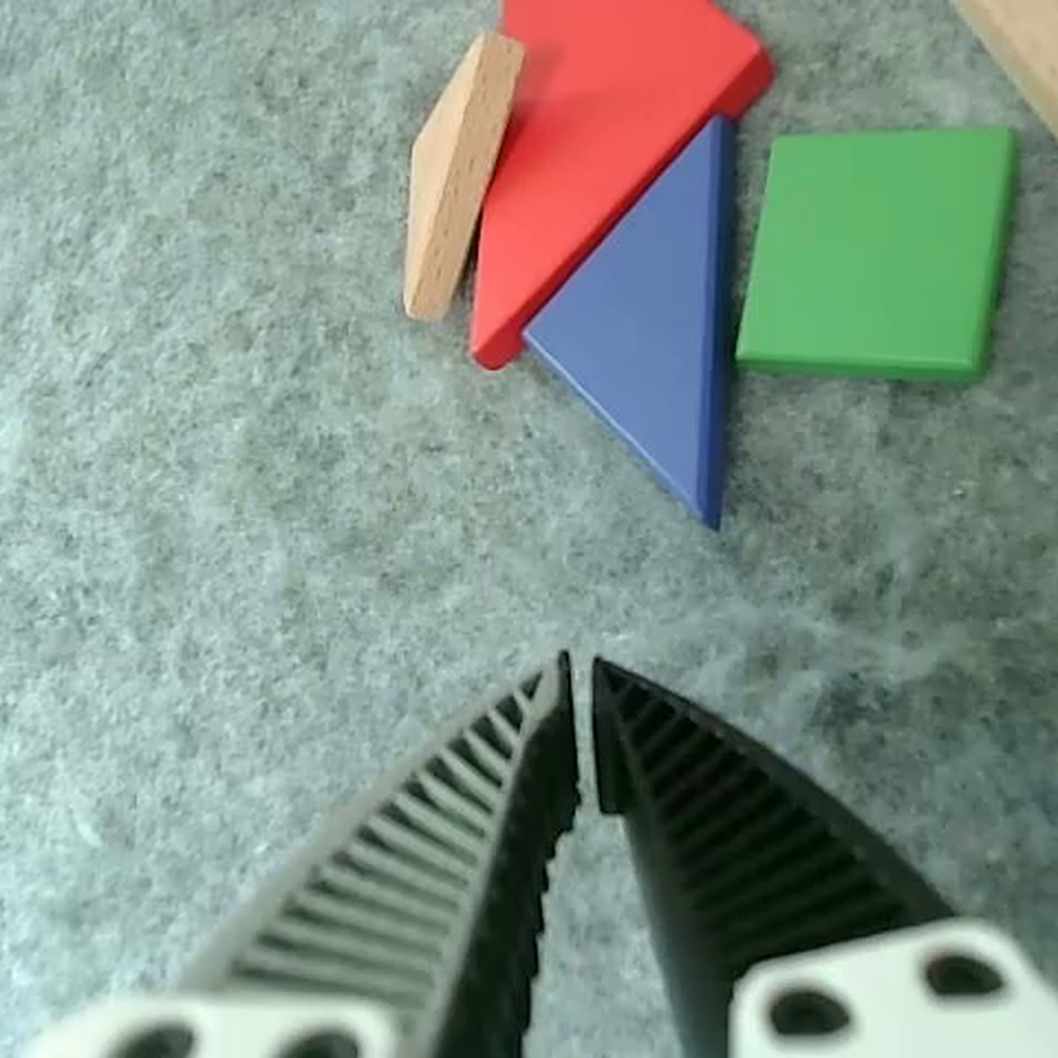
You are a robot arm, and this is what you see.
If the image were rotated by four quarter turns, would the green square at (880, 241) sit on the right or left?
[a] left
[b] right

[b] right

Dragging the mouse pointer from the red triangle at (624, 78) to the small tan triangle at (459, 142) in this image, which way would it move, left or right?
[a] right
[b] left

[b] left

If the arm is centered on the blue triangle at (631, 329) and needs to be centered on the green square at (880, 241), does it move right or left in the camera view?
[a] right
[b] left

[a] right

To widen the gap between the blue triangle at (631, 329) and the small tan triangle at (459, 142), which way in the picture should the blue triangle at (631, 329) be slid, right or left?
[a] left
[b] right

[b] right

